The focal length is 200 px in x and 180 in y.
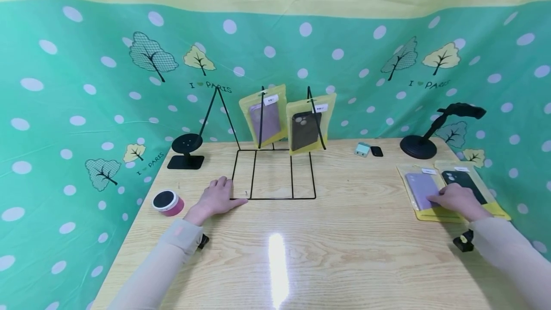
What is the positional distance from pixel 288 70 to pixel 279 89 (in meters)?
0.062

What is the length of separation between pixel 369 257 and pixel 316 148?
32.8cm

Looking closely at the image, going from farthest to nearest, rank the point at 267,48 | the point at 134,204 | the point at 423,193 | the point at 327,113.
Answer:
the point at 134,204 > the point at 423,193 > the point at 327,113 > the point at 267,48

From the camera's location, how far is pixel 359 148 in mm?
677

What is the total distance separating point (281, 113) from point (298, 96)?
0.074 metres

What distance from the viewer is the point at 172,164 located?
67.9 centimetres

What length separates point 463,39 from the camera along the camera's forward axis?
0.472 meters

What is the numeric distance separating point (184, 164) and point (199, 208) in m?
0.278

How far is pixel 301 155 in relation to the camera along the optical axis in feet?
2.261

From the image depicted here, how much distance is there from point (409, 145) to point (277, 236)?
0.546m

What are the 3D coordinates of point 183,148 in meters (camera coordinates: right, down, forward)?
(-0.290, -0.023, 0.609)

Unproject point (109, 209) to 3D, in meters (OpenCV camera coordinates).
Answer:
(-0.475, 0.169, 0.562)

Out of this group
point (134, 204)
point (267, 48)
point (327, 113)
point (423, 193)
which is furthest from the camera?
point (134, 204)

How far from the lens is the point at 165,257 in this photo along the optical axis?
386 millimetres

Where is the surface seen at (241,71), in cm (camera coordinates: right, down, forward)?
(-8.9, -22.5, 48.8)

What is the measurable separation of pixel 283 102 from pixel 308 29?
0.179 meters

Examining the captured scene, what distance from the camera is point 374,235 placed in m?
0.509

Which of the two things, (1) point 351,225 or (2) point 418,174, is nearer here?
(1) point 351,225

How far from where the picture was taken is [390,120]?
2.201ft

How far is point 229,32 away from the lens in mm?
420

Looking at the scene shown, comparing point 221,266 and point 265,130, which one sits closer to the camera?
point 221,266

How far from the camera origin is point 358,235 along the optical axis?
1.671ft
